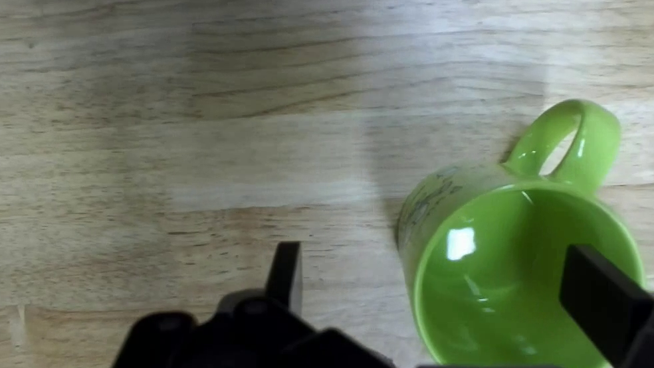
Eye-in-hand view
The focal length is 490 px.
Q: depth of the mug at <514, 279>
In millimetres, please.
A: approximately 263 millimeters
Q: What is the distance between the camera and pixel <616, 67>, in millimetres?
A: approximately 252 millimeters
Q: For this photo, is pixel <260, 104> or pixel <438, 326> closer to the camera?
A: pixel <438, 326>
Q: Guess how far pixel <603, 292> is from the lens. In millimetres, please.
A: approximately 131 millimeters
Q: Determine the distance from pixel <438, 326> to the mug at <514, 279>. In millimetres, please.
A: approximately 76 millimeters
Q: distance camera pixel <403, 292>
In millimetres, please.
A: approximately 279 millimeters
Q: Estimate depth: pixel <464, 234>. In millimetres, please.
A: approximately 263 millimeters
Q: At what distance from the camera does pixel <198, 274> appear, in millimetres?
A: approximately 289 millimeters
